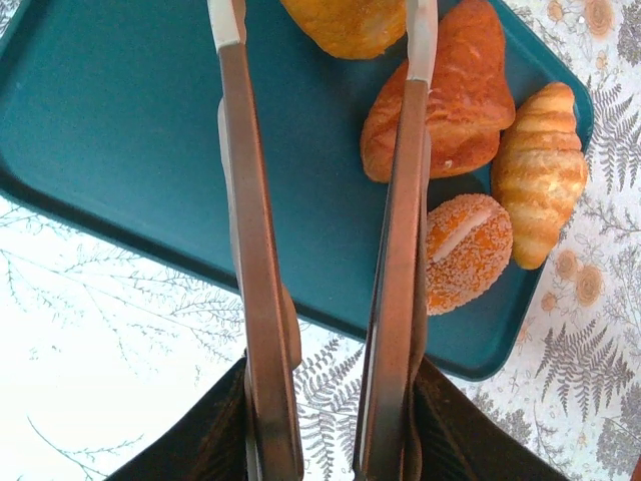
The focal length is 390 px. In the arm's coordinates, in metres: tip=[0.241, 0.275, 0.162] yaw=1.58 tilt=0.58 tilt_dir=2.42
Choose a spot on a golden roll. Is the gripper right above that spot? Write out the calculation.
Golden roll: at (347, 26)
Spot straight below the gripper: (330, 374)
Gap right in the picture ≈ 0.054 m
Gap up in the picture ≈ 0.137 m
Picture right, in the arm's axes = (cos(yaw), sin(yaw)) = (cos(1.58), sin(1.58)) = (-0.009, 1.000)
Picture up, in the arm's axes = (-sin(yaw), cos(yaw)) = (-1.000, -0.009)
Move = gap right * picture right + gap up * picture up = 0.054 * (-0.009, 1.000) + 0.137 * (-1.000, -0.009) = (-0.137, 0.053) m
Target = tip + move = (0.241, 0.275) + (-0.137, 0.053) = (0.104, 0.328) m
Distance to move = sqrt((-0.137)^2 + 0.053^2) = 0.147 m
Lined up (within 0.02 m)? 0.147 >= 0.02, so no
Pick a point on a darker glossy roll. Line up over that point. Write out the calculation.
Darker glossy roll: at (441, 135)
Spot straight below the gripper: (330, 374)
Gap right in the picture ≈ 0.132 m
Gap up in the picture ≈ 0.092 m
Picture right, in the arm's axes = (cos(yaw), sin(yaw)) = (cos(1.58), sin(1.58)) = (-0.009, 1.000)
Picture up, in the arm's axes = (-sin(yaw), cos(yaw)) = (-1.000, -0.009)
Move = gap right * picture right + gap up * picture up = 0.132 * (-0.009, 1.000) + 0.092 * (-1.000, -0.009) = (-0.093, 0.131) m
Target = tip + move = (0.241, 0.275) + (-0.093, 0.131) = (0.148, 0.406) m
Distance to move = sqrt((-0.093)^2 + 0.131^2) = 0.161 m
Already lined up (within 0.02 m)? 0.161 >= 0.02, so no
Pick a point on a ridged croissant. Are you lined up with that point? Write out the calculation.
Ridged croissant: at (542, 170)
Spot straight below the gripper: (330, 374)
Gap right in the picture ≈ 0.213 m
Gap up in the picture ≈ 0.071 m
Picture right, in the arm's axes = (cos(yaw), sin(yaw)) = (cos(1.58), sin(1.58)) = (-0.009, 1.000)
Picture up, in the arm's axes = (-sin(yaw), cos(yaw)) = (-1.000, -0.009)
Move = gap right * picture right + gap up * picture up = 0.213 * (-0.009, 1.000) + 0.071 * (-1.000, -0.009) = (-0.073, 0.212) m
Target = tip + move = (0.241, 0.275) + (-0.073, 0.212) = (0.168, 0.487) m
Distance to move = sqrt((-0.073)^2 + 0.212^2) = 0.224 m
Lined up (within 0.02 m)? 0.224 >= 0.02, so no
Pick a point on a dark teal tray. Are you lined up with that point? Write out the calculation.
Dark teal tray: at (120, 120)
Spot straight below the gripper: (330, 374)
Gap right in the picture ≈ -0.054 m
Gap up in the picture ≈ 0.094 m
Picture right, in the arm's axes = (cos(yaw), sin(yaw)) = (cos(1.58), sin(1.58)) = (-0.009, 1.000)
Picture up, in the arm's axes = (-sin(yaw), cos(yaw)) = (-1.000, -0.009)
Move = gap right * picture right + gap up * picture up = -0.054 * (-0.009, 1.000) + 0.094 * (-1.000, -0.009) = (-0.094, -0.055) m
Target = tip + move = (0.241, 0.275) + (-0.094, -0.055) = (0.147, 0.220) m
Distance to move = sqrt((-0.094)^2 + (-0.055)^2) = 0.109 m
Lined up (within 0.02 m)? 0.109 >= 0.02, so no
